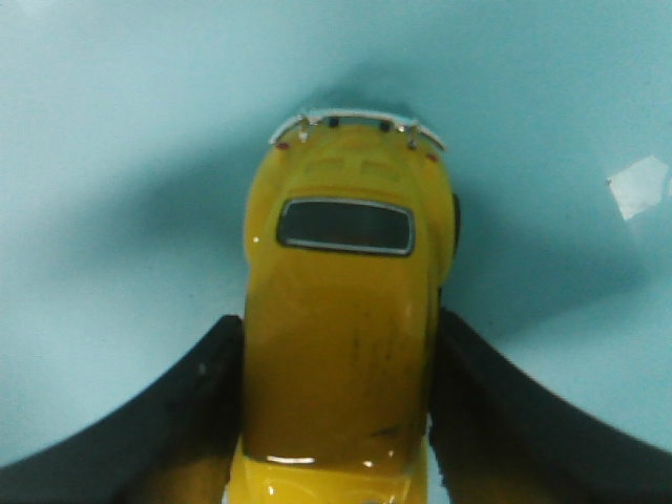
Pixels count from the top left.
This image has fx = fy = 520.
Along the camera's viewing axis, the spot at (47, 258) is 14.2 cm out.
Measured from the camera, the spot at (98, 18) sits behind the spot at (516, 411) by 5.4 cm.
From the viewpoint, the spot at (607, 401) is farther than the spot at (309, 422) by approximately 4.6 cm.
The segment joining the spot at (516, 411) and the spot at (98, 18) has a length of 12.6 cm.
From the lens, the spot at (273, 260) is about 9.7 cm away.
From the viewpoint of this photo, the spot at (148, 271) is 14.1 cm away.
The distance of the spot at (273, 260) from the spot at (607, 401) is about 10.1 cm.
